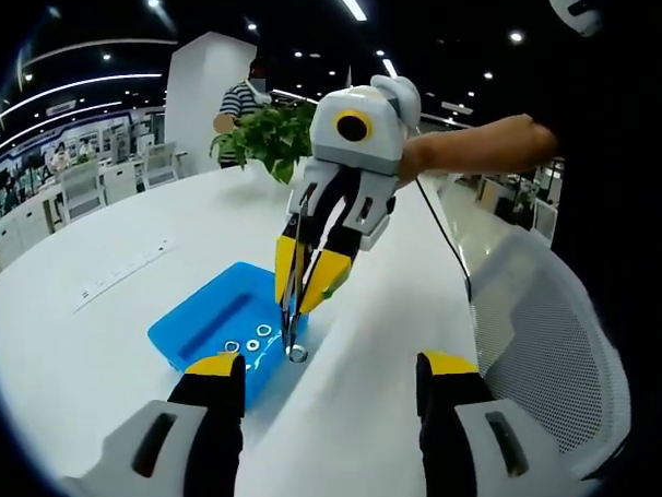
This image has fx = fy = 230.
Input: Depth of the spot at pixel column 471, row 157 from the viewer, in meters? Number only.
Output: 0.228
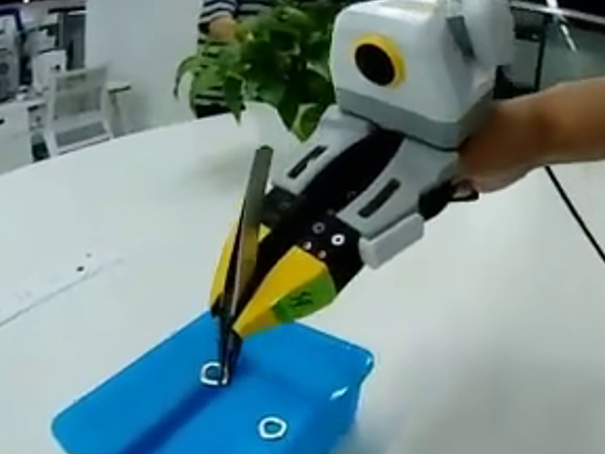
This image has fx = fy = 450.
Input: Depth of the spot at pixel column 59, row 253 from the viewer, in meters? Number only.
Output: 0.503
